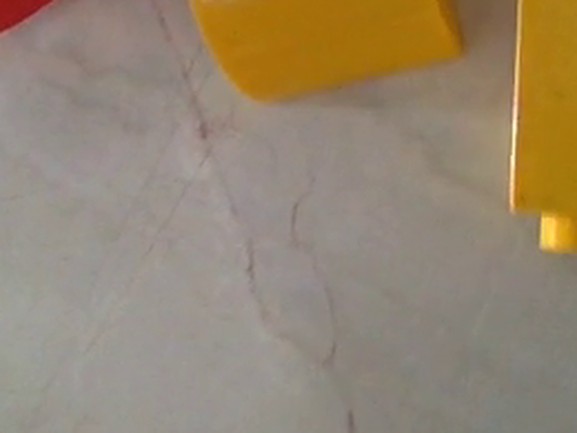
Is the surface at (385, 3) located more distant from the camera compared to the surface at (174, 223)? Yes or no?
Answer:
no
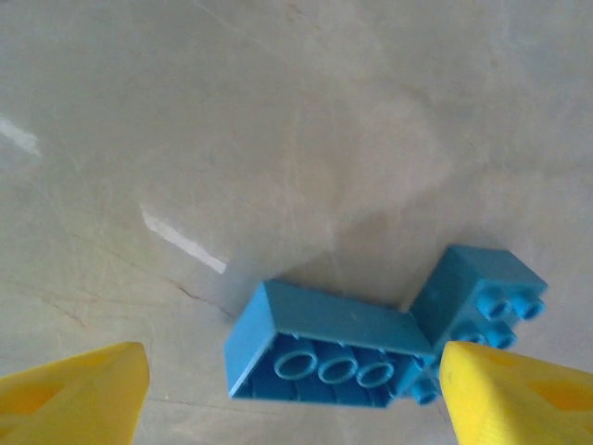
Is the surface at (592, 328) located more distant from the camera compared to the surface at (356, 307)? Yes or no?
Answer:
yes
